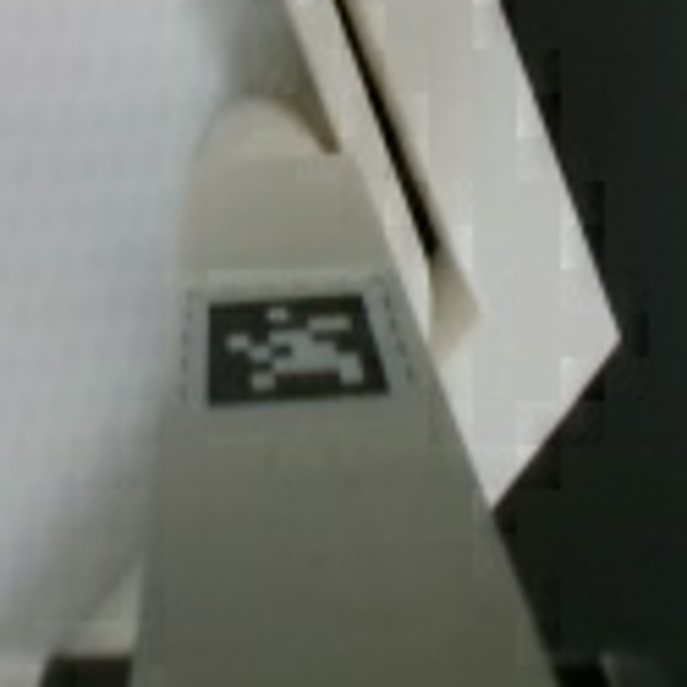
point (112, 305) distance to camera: 18.3 cm
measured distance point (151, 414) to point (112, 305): 1.6 cm
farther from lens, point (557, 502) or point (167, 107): point (557, 502)
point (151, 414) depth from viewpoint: 18.8 cm
